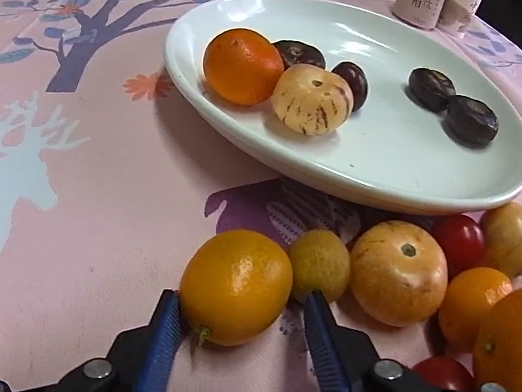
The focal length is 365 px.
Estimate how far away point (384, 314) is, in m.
0.124
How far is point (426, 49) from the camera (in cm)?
27.8
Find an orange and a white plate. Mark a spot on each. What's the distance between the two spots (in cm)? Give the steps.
Orange: pixel (236, 286), depth ≈ 10.8 cm
White plate: pixel (425, 177), depth ≈ 18.7 cm
Offset across the image ≈ 11.3 cm
Depth offset = 18.7 − 10.8 = 7.9 cm
Distance = √(offset across the image² + depth offset²) = √(11.3² + 7.9²) = 13.8 cm
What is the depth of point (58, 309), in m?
0.124
